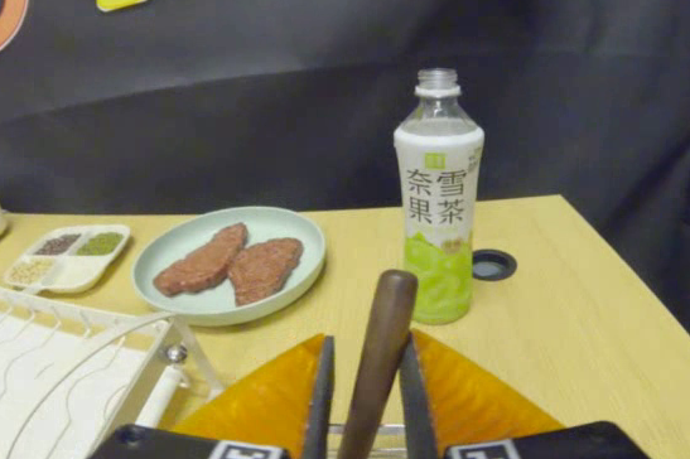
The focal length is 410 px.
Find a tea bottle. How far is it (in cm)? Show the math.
Location: (439, 204)
Edge pixels: (401, 197), (476, 197)
Size in the image = 476 - 401 = 75 px
Real size ≈ 4.9 cm
Depth = focal length × real size / size in the image = 410 × 4.9 / 75 = 26.8 cm
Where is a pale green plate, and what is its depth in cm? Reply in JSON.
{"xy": [228, 296], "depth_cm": 35.1}
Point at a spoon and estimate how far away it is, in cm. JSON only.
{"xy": [376, 356], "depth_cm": 12.8}
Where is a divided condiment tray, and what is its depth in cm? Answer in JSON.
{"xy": [71, 256], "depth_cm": 41.4}
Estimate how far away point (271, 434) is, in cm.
7.8
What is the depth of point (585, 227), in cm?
45.0
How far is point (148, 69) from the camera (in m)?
0.556
